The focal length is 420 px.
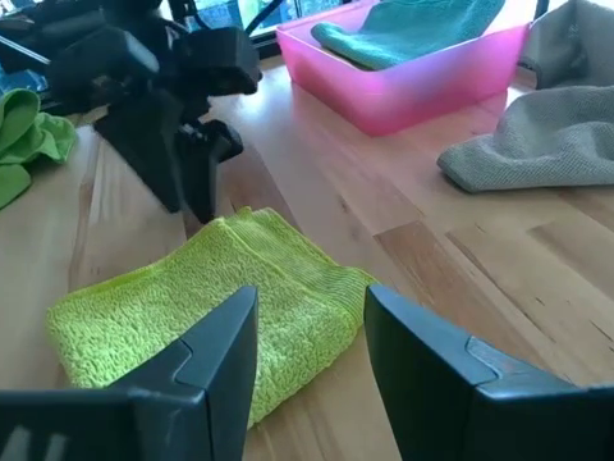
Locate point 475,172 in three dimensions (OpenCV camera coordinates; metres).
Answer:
(0.127, -0.044, 0.328)

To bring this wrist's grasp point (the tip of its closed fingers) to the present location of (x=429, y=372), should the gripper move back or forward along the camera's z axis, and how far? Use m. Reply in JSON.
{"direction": "back", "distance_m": 0.036}

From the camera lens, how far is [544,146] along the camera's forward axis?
1.064 feet

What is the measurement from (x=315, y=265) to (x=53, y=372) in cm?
18.0

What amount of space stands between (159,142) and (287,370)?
169 mm

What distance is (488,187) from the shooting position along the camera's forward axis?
1.068 ft

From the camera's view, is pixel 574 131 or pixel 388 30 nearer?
pixel 574 131

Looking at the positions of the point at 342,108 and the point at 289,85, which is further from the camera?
the point at 289,85

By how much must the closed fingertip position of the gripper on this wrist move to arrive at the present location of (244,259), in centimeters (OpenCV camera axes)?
(-4.5, 0.1, 17.4)

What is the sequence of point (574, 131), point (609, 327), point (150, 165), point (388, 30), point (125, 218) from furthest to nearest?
point (388, 30)
point (125, 218)
point (574, 131)
point (150, 165)
point (609, 327)

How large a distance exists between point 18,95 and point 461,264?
534 mm

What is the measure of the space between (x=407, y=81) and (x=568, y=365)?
0.882 feet

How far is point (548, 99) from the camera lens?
350mm

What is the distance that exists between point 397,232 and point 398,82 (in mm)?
156

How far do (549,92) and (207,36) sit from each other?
0.28 m

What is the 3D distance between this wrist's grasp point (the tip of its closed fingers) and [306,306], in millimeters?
135

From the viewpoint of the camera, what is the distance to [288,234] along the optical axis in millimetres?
306

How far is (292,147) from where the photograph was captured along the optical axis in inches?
16.95

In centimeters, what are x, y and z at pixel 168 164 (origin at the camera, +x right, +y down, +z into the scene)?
(-9.5, -4.5, 27.7)

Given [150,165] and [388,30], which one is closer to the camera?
[150,165]

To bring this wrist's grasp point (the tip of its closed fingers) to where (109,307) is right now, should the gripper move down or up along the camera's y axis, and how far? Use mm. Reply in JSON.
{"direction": "down", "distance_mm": 31}

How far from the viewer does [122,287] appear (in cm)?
27.0

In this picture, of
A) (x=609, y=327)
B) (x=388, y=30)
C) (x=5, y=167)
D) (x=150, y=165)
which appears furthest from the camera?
(x=388, y=30)

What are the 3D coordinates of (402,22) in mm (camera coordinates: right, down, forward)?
(118, -260, 529)

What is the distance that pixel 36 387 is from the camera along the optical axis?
0.24 metres

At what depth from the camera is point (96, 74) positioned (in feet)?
0.79

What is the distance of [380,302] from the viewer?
3.75 inches
